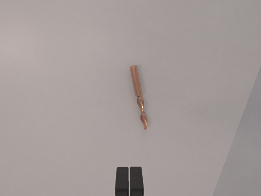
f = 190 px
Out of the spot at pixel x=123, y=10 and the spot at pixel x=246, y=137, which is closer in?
the spot at pixel x=123, y=10

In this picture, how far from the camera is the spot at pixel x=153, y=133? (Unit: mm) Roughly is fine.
284 millimeters

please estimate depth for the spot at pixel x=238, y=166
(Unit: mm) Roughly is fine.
317 millimeters

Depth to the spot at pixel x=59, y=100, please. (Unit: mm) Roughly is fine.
258 millimeters

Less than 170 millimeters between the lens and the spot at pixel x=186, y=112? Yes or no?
no

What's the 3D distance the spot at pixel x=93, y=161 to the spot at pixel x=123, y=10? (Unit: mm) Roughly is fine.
216 millimeters

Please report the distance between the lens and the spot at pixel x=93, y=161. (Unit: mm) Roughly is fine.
294 millimeters

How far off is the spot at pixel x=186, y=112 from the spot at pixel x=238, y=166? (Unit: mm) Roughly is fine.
140 millimeters

